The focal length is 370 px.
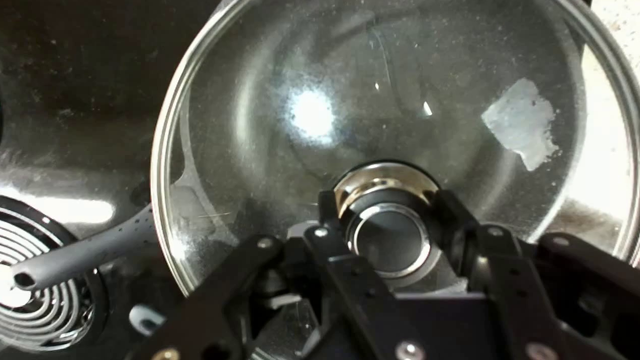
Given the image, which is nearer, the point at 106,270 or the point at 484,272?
the point at 484,272

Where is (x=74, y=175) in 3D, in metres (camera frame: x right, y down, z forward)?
(-0.260, -0.004, 0.393)

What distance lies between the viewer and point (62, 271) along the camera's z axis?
0.313 m

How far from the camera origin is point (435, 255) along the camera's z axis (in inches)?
6.38

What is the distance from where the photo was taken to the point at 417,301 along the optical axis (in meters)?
0.095

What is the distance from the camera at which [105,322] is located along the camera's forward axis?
472 mm

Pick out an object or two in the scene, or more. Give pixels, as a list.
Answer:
- lid [379,124]

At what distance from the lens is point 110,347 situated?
492mm

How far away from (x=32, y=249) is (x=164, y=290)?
156 millimetres

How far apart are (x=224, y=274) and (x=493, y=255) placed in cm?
7.7

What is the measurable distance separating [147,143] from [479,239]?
0.334 meters

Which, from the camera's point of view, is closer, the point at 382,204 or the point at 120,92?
the point at 382,204

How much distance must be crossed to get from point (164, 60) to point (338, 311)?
0.312 meters

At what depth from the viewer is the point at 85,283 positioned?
0.441 meters

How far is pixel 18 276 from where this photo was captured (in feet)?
1.022

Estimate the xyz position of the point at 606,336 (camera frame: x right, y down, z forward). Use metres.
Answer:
(0.079, 0.043, 0.103)

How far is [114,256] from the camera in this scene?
0.317 m

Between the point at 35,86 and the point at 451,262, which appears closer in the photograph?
the point at 451,262
